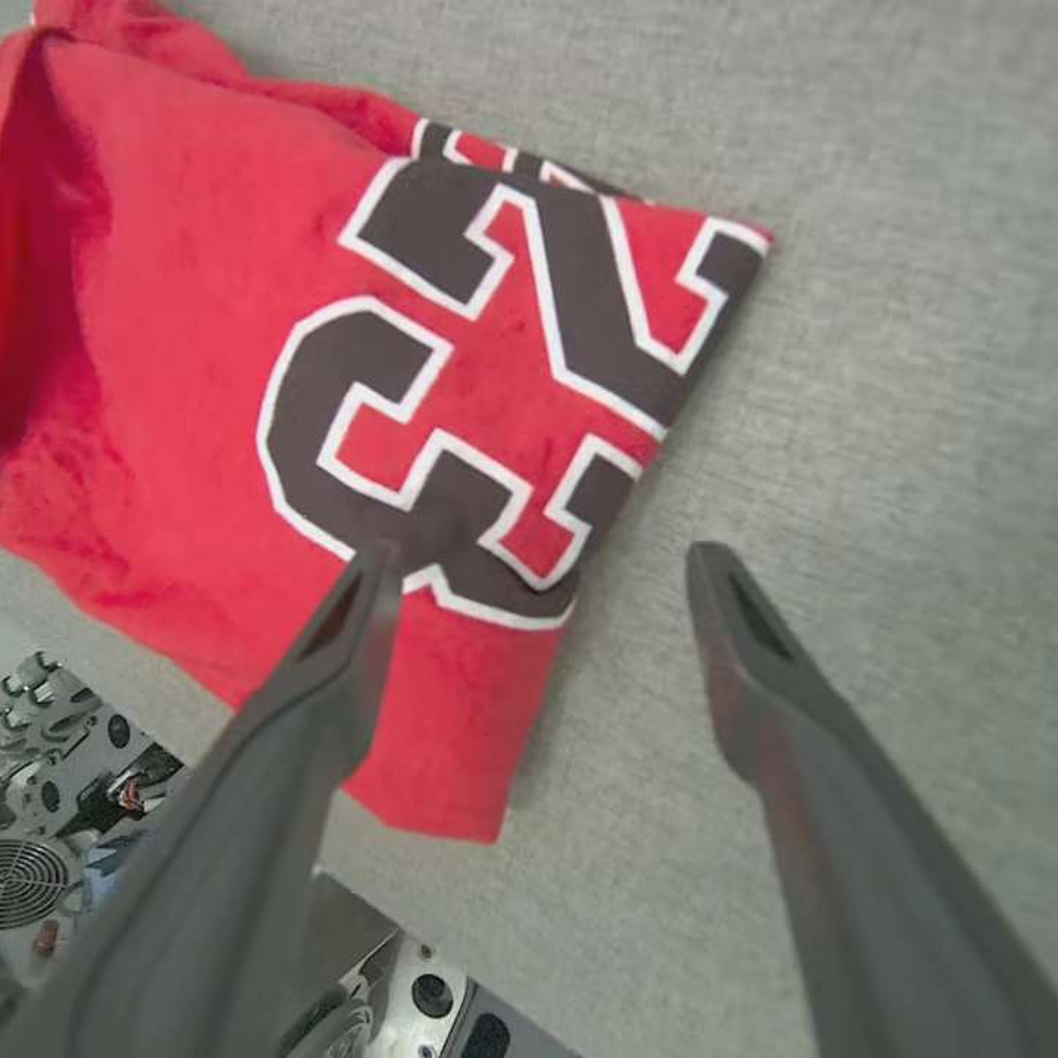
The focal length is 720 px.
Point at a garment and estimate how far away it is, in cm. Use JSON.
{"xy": [268, 328], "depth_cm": 14.5}
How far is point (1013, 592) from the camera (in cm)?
12.3
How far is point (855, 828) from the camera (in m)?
0.064
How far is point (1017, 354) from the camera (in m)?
0.121
